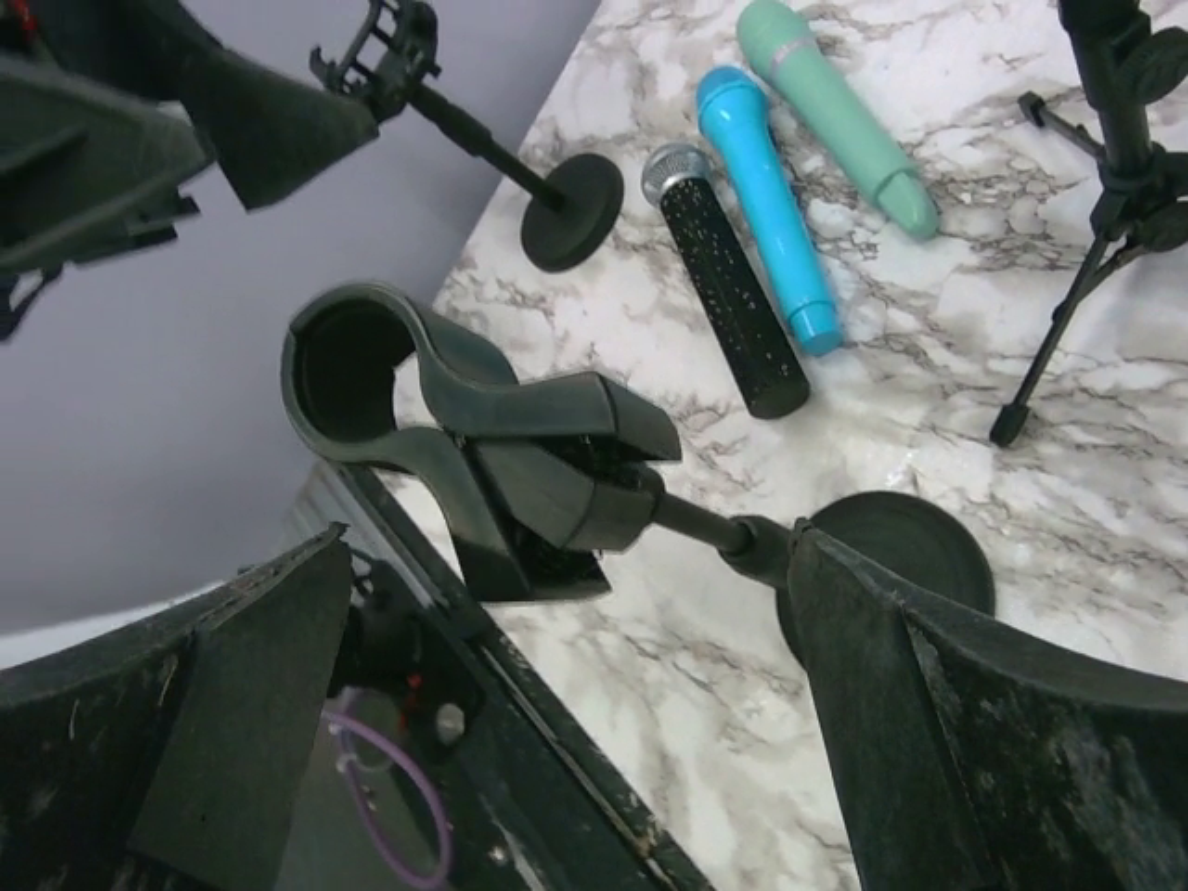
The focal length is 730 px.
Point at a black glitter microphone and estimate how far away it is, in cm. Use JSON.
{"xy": [769, 375], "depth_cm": 41.9}
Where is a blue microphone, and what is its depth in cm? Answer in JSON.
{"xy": [732, 103], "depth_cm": 49.5}
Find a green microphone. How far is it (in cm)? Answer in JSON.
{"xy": [782, 51], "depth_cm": 48.2}
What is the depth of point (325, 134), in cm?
29.0
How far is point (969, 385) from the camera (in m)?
0.380
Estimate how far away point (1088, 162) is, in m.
0.374
